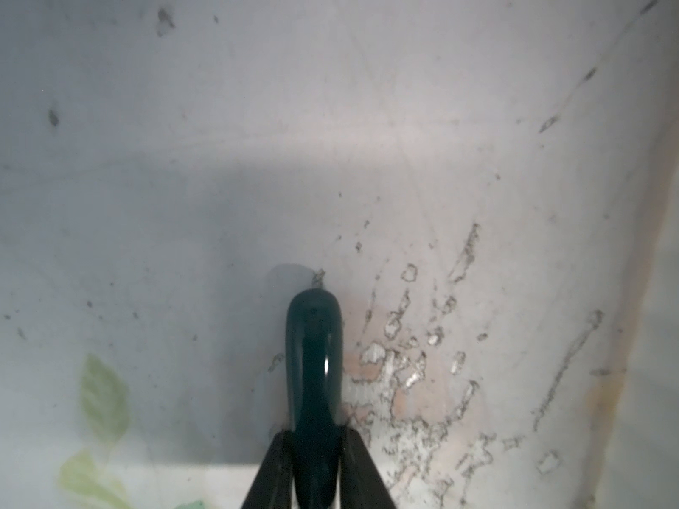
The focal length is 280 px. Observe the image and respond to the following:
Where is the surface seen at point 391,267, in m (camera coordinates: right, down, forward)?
(0.014, 0.004, 0.083)

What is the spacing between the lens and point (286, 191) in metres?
0.08

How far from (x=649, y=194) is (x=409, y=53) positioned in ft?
0.24

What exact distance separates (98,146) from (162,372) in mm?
63

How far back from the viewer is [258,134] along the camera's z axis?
2.90 inches

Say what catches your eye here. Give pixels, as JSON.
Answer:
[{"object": "handle", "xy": [313, 352]}]

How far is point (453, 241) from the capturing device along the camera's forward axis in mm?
82

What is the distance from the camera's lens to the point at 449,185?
79 millimetres

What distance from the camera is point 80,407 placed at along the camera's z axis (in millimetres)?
83

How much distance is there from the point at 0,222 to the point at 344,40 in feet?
0.34

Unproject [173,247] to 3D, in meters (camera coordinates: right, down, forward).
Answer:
(-0.047, -0.002, 0.077)

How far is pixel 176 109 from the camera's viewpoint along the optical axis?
0.07 meters

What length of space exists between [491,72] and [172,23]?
7.7cm

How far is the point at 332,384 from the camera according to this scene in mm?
78

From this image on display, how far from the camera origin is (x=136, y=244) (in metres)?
0.08
